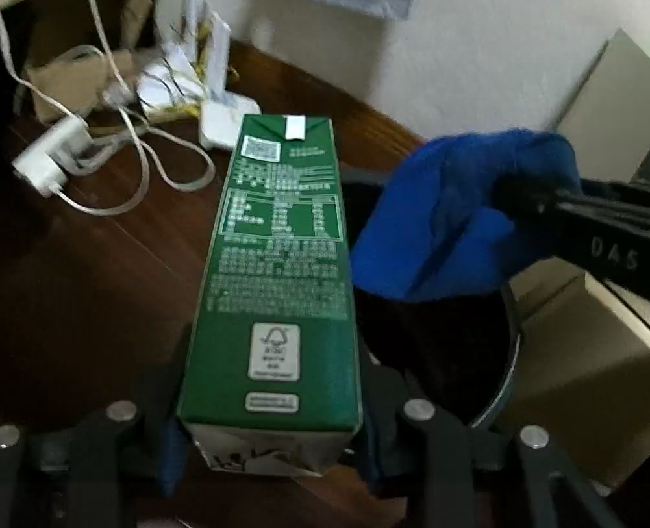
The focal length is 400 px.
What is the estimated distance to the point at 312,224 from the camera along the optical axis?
0.12 m

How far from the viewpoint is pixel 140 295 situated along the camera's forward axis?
0.48m

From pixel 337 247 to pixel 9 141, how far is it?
0.73 meters

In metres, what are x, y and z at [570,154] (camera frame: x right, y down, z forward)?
(0.123, -0.050, 0.163)

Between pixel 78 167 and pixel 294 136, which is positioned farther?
pixel 78 167

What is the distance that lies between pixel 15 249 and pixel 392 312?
525 millimetres

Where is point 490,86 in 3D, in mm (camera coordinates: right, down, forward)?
(281, -280, 566)

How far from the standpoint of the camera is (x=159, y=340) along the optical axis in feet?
1.51

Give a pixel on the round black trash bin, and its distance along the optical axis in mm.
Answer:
(504, 376), 271 mm

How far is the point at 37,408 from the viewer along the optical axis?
0.36 metres

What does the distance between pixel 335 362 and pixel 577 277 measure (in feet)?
1.00

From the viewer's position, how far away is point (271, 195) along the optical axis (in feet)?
0.41

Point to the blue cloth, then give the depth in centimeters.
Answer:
[456,220], 20.7 centimeters

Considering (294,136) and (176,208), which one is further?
(176,208)

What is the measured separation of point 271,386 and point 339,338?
20 mm

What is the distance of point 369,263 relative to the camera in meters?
0.26

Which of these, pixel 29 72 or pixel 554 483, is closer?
pixel 554 483

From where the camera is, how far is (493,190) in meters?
0.18

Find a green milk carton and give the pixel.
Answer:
[280, 272]

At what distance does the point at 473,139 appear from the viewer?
0.20 metres
